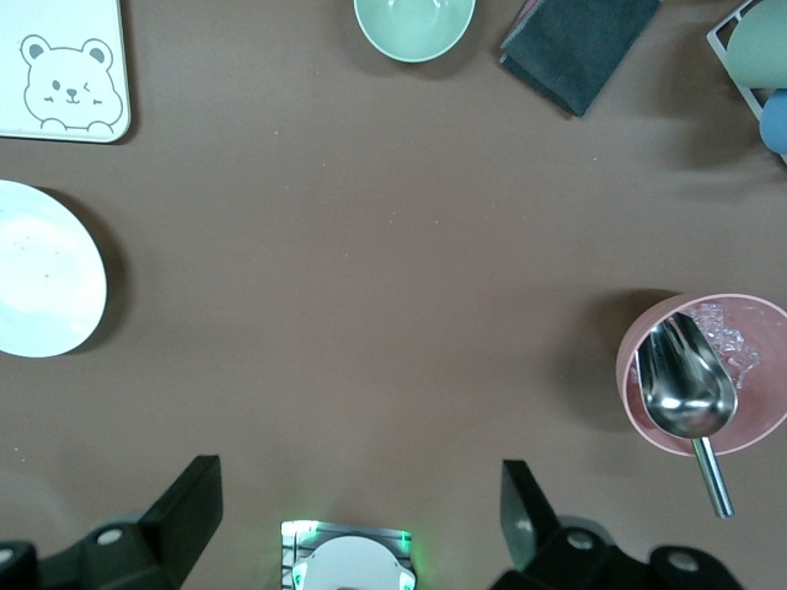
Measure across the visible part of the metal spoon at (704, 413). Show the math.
Actual span ≈ 8.5 cm
Edge pixels: (671, 434), (736, 394)
Apparent span = √((736 - 671)² + (434 - 394)²) = 76 px
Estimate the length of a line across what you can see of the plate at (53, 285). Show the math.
Actual span ≈ 20.1 cm
Edge pixels: (53, 199), (53, 354)
Apparent span = 354 - 199 = 155 px
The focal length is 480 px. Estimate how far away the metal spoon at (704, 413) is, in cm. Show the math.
Distance = focal length · actual span / apparent span = 480 · 8.5 / 76 = 53.7 cm
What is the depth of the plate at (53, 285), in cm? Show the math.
Distance = focal length · actual span / apparent span = 480 · 20.1 / 155 = 62.2 cm
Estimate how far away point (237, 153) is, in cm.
56.6
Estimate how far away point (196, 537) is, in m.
0.131
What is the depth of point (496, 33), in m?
0.520
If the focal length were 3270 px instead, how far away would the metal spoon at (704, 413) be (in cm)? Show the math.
Distance = focal length · actual span / apparent span = 3270 · 8.5 / 76 = 365.7 cm
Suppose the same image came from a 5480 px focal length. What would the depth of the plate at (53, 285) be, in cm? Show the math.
Distance = focal length · actual span / apparent span = 5480 · 20.1 / 155 = 710.6 cm
